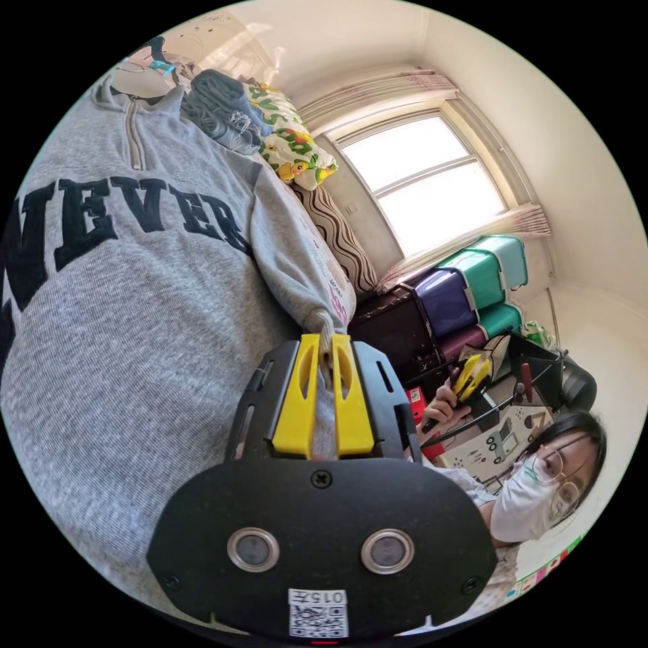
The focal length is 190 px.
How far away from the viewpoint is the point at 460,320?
4.147 ft

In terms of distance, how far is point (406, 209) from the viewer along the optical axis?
1816 mm

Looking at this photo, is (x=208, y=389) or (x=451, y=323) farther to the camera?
(x=451, y=323)

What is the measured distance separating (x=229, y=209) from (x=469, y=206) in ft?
8.782

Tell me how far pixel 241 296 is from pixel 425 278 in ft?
5.473

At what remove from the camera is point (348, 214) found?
1763 millimetres

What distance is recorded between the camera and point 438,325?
1.318 meters

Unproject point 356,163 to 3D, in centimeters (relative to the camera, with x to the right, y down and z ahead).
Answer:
(36.0, -197.8, 170.7)

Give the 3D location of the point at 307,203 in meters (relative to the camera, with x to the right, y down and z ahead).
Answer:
(-0.153, -1.070, 1.389)

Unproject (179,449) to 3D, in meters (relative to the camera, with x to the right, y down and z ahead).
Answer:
(-0.085, 0.069, 0.077)

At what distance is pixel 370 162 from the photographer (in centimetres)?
168.5

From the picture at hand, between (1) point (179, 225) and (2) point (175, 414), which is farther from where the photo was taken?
(1) point (179, 225)

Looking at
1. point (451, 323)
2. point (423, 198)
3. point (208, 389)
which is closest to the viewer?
point (208, 389)

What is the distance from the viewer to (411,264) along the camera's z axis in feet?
5.384

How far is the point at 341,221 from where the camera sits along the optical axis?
60.24 inches

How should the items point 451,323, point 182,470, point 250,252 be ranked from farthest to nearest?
point 451,323 > point 250,252 > point 182,470

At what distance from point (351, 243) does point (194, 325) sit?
5.426 ft

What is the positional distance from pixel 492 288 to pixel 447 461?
1.264 meters

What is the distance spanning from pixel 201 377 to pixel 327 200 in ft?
5.982

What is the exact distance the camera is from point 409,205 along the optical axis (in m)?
1.796

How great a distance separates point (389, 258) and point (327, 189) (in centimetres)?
99.5

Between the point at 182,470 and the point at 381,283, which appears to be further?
the point at 381,283

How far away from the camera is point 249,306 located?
20.6cm
